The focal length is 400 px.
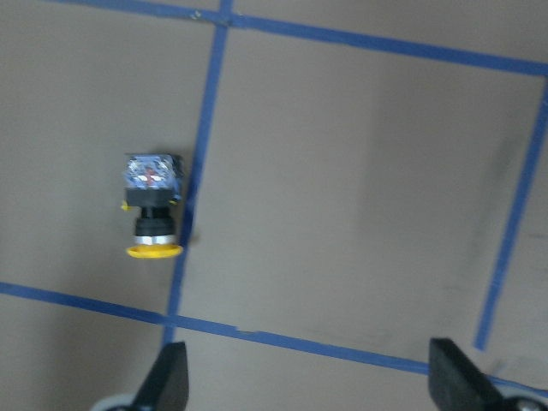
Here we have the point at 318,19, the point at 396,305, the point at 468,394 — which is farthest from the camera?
the point at 396,305

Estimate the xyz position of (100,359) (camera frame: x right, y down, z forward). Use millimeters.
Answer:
(-144, 126, 327)

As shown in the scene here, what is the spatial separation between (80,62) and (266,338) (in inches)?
10.14

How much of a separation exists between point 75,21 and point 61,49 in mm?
23

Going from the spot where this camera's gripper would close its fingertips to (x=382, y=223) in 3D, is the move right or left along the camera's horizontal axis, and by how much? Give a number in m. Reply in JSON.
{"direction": "right", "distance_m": 0.069}

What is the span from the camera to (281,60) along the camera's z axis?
29.2 cm

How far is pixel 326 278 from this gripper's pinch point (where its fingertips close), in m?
0.15

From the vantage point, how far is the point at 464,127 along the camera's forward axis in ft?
0.95

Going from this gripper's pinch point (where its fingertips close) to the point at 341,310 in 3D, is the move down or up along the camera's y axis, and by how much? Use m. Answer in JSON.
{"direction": "down", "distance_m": 0.023}

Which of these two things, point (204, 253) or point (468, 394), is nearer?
point (468, 394)

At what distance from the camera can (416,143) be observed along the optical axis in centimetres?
29.3

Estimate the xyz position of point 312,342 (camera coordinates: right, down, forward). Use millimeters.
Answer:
(30, 107, 315)

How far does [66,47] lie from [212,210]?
16.6 cm

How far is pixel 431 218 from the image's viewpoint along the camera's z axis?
0.30 m

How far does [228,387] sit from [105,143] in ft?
0.71

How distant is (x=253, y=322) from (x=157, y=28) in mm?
236

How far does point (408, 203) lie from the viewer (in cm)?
29.8

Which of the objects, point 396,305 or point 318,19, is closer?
point 318,19

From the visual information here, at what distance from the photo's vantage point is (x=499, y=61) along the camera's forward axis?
0.930 ft

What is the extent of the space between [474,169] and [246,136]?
0.17 metres

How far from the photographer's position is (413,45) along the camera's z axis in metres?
0.29

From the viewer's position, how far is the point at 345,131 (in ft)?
0.97

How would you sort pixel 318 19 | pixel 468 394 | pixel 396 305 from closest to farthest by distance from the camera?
pixel 468 394 < pixel 318 19 < pixel 396 305

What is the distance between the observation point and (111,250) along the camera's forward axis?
316 millimetres

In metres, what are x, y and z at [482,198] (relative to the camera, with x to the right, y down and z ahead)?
(0.154, -0.007, 0.295)

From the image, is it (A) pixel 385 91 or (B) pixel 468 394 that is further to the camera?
(A) pixel 385 91

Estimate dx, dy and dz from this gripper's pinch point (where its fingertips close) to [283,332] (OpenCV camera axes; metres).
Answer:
(-0.005, 0.042, 0.155)
